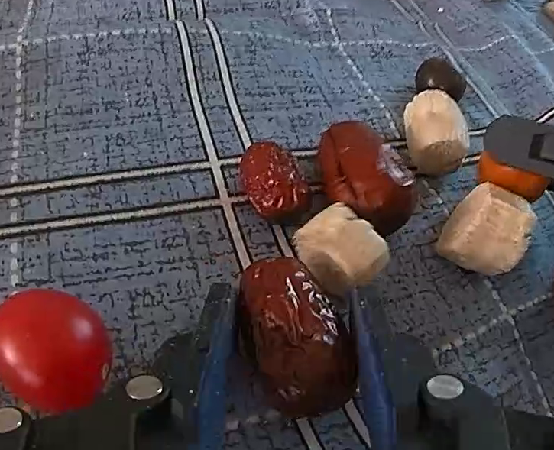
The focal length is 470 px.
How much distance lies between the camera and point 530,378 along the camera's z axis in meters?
0.141

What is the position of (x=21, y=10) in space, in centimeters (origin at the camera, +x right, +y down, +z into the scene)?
(-12.9, -10.2, 19.0)

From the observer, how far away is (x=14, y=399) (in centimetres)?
10.4

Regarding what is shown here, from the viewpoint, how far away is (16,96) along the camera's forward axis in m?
0.159

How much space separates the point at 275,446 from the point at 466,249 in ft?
0.292

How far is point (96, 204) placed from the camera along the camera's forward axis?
0.145m

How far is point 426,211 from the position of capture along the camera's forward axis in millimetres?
177

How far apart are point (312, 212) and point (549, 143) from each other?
8.6 centimetres

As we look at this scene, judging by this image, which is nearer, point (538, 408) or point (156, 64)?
point (538, 408)

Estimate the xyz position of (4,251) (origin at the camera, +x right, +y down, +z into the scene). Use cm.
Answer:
(-8.3, 1.0, 12.7)

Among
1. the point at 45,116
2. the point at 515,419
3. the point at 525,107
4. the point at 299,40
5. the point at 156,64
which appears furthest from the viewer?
the point at 525,107

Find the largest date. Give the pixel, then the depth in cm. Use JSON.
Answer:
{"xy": [299, 338], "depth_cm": 10.5}

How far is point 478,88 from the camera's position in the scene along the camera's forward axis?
24.0 cm

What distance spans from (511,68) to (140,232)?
24.4cm

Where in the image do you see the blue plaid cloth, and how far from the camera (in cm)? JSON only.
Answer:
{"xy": [31, 90], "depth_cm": 16.2}

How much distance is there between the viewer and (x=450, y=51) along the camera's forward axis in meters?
0.254

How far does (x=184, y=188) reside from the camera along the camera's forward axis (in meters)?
0.157

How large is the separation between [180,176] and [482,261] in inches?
4.26

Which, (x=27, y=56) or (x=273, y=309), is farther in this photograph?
(x=27, y=56)
